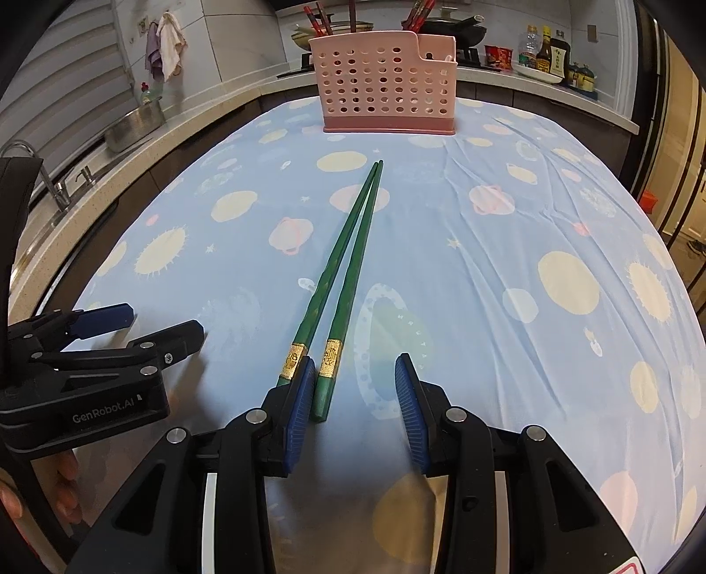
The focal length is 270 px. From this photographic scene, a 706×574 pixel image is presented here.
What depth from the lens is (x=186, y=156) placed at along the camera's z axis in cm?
48.4

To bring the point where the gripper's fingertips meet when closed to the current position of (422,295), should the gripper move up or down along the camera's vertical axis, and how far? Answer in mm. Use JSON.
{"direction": "up", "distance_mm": 37}

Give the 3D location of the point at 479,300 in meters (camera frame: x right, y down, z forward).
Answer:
(0.070, 0.002, 0.142)

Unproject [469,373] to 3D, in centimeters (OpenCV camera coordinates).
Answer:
(5.4, 3.6, 11.8)

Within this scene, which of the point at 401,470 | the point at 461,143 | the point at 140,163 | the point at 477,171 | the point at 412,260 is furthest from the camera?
the point at 140,163

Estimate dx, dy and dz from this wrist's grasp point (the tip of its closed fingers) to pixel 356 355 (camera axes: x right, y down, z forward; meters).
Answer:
(0.000, -0.008, 0.002)

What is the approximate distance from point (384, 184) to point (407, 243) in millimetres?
80

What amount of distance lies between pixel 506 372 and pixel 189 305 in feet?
0.646

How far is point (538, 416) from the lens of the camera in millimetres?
98

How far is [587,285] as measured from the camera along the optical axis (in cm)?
13.7

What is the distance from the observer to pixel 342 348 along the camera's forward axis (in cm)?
13.3

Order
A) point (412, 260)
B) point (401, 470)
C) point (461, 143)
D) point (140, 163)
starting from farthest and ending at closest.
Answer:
point (140, 163), point (461, 143), point (412, 260), point (401, 470)

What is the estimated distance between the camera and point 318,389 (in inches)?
4.68

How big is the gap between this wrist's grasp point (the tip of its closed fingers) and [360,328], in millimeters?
23

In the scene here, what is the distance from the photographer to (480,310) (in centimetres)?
13.8

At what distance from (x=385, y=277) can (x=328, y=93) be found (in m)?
0.297

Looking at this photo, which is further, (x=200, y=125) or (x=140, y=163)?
(x=200, y=125)

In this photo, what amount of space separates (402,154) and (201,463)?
30.0cm

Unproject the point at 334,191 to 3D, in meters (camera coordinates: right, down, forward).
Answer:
(-0.018, -0.090, 0.223)

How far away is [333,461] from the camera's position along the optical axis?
101mm

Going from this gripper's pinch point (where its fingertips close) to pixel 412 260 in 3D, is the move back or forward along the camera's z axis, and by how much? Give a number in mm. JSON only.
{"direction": "forward", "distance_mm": 35}

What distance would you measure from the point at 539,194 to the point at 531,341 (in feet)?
0.543

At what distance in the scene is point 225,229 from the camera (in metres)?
0.212

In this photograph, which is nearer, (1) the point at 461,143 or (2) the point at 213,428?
(2) the point at 213,428

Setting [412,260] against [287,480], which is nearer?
[287,480]

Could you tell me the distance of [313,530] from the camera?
8.1 centimetres

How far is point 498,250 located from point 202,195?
303mm
